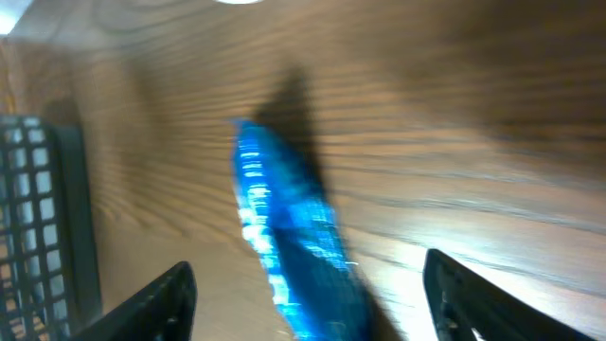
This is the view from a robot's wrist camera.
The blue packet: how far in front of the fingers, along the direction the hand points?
About 7.5 centimeters
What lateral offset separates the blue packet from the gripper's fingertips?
Left by 0.8 centimeters
